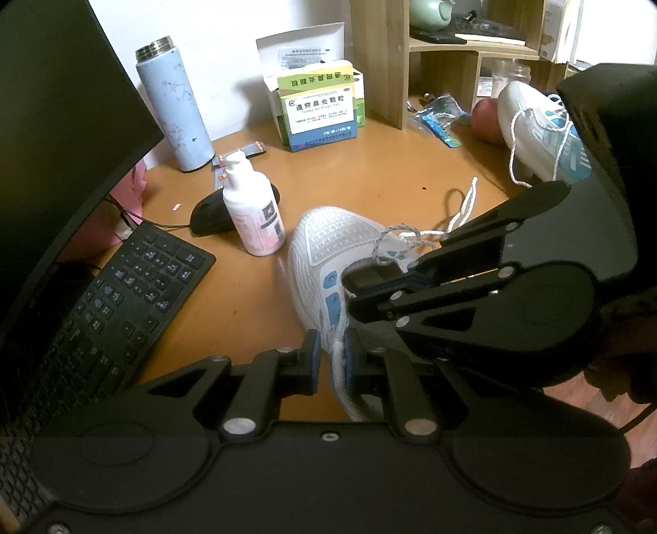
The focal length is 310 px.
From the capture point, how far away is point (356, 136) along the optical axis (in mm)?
424

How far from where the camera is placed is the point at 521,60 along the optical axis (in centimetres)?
39.3

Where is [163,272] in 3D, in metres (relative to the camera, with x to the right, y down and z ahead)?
(-0.173, 0.007, 0.284)

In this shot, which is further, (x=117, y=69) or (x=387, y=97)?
(x=387, y=97)

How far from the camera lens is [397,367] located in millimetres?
86

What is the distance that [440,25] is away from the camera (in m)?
0.345

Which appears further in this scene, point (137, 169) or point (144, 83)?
point (137, 169)

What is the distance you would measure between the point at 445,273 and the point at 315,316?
0.287 ft

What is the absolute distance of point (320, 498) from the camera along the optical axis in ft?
0.133

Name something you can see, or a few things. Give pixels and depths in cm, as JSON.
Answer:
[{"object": "desk", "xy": [382, 173], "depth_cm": 37.0}, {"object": "white shoe", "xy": [329, 251], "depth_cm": 21.9}, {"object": "lotion bottle", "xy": [255, 214], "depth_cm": 26.2}]

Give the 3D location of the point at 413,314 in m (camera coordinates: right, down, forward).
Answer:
(0.036, 0.021, 0.127)

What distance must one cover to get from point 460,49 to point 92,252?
61.0cm

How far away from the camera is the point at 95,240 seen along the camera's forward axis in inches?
12.65

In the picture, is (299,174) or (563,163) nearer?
(563,163)

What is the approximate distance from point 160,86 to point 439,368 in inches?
16.99

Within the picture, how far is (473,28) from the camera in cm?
37.3

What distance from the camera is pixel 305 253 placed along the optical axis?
0.226 meters

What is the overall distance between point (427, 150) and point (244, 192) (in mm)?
273
